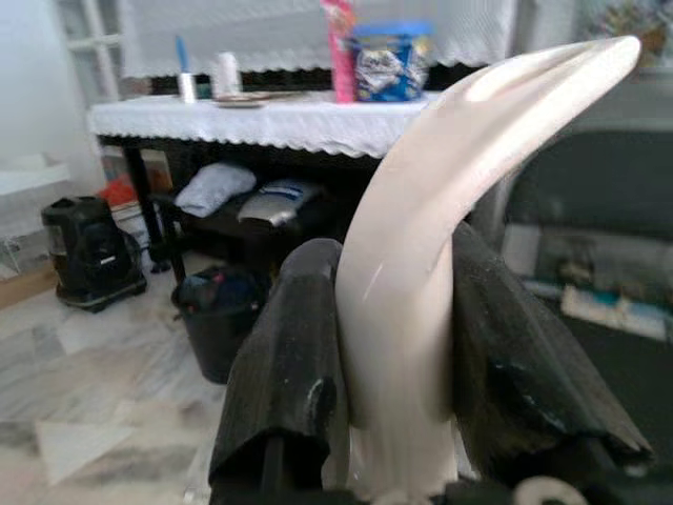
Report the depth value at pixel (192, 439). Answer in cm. Approximately 105 centimeters.
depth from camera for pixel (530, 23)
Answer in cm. Approximately 115 centimeters.
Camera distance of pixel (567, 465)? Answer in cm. Approximately 7 centimeters.
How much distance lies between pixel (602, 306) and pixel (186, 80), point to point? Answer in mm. Approximately 1390 millimeters.
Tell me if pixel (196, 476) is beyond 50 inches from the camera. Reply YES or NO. NO.
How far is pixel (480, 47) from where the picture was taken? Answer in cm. Approximately 102 centimeters.
